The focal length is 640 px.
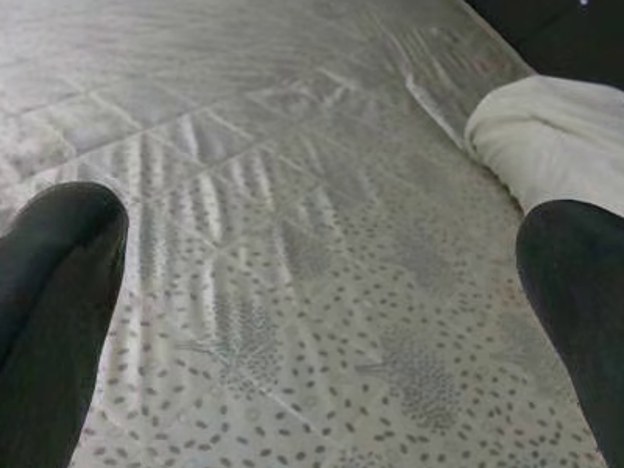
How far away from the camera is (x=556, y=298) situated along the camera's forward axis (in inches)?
3.82

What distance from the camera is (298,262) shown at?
663 mm

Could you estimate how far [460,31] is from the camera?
4.489 ft

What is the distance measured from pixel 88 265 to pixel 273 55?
3.233 ft

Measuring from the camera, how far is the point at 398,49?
3.931 feet

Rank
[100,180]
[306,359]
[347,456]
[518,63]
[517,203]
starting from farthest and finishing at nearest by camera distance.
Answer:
[518,63], [517,203], [100,180], [306,359], [347,456]

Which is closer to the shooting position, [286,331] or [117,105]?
[286,331]

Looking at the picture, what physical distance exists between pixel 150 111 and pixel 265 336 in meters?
0.37

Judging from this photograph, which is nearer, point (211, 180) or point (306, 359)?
point (306, 359)

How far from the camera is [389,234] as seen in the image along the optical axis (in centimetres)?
75.0

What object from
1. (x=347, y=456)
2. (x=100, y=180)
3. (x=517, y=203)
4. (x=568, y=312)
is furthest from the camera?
(x=517, y=203)

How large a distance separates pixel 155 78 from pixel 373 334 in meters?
0.48

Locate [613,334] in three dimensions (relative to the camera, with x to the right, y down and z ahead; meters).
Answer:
(0.038, 0.013, 0.083)

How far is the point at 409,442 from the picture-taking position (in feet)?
1.78

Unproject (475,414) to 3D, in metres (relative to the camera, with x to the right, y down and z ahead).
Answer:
(0.145, 0.160, 0.587)

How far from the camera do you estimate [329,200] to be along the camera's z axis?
0.76 m

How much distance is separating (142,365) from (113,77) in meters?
0.46

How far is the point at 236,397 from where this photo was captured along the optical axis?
1.712ft

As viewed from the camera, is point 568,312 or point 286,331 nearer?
point 568,312

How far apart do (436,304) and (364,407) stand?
0.17m

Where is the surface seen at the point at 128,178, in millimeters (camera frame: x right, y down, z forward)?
(-201, -61, 682)

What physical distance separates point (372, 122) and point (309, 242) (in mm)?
326

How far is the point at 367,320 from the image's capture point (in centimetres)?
63.2
